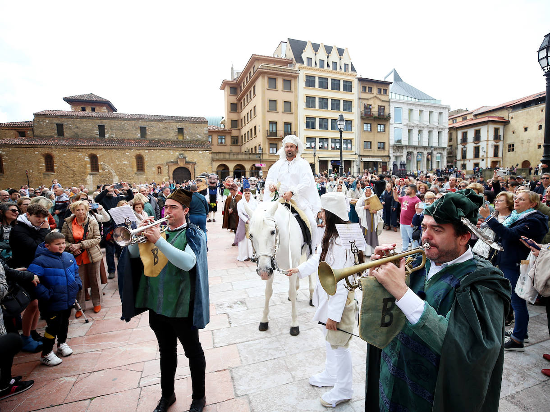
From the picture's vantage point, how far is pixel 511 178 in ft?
28.6

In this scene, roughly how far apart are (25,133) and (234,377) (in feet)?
151

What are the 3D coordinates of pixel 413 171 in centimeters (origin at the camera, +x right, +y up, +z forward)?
(2272, 573, 4403)

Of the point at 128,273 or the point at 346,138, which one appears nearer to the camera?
the point at 128,273

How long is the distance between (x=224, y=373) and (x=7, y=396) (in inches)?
93.4

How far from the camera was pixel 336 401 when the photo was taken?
2732 millimetres

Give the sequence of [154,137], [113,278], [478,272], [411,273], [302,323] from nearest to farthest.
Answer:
[478,272] < [411,273] < [302,323] < [113,278] < [154,137]

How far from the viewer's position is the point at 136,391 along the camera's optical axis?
122 inches

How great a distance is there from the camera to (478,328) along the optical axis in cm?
127

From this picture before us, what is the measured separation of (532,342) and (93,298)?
7.10 m

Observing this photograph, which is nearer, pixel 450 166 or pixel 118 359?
pixel 118 359

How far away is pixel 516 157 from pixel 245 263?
2118 inches

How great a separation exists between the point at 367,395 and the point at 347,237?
1260mm

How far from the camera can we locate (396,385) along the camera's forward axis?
167 cm

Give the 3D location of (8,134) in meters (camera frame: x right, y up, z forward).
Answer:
(-33.39, 9.01, 34.75)

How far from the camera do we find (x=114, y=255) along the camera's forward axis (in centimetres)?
708

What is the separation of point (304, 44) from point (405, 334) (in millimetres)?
47242

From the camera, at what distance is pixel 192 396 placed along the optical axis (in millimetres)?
2794

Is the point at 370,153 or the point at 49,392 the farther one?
the point at 370,153

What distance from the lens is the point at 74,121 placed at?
35.0 m

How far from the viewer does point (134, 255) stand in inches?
102

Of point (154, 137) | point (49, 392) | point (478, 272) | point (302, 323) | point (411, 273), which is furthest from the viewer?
point (154, 137)

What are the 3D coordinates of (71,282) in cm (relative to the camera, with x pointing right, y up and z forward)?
(-283, -106, 383)
